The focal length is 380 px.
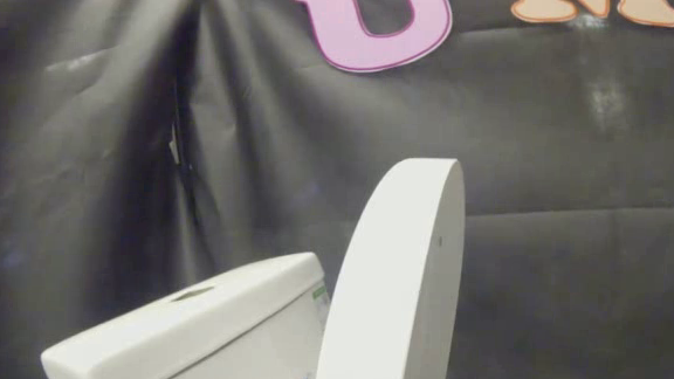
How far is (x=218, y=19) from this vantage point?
0.765 m

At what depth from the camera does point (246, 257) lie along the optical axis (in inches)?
26.33

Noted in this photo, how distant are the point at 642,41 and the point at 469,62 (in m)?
0.290

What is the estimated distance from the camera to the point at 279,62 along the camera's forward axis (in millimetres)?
706

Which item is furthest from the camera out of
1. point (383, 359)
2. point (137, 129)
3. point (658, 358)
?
point (137, 129)

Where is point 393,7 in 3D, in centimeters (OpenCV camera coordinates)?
(8.3, -38.0, 61.0)

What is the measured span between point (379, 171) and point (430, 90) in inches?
6.60

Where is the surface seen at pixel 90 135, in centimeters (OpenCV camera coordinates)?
(-39.0, -12.6, 51.8)

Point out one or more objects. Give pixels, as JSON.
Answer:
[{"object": "tank", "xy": [184, 370]}, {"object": "toilet lid", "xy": [394, 295]}]

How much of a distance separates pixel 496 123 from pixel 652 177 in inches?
9.60

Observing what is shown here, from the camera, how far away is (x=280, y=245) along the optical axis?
0.674 m

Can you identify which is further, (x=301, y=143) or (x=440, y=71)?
(x=301, y=143)

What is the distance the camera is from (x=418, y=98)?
1.905 feet

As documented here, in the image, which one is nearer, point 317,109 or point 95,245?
point 95,245

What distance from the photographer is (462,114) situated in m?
0.546

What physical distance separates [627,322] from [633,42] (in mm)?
499

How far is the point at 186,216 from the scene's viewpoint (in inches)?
26.50

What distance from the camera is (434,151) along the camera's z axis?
1.853 ft
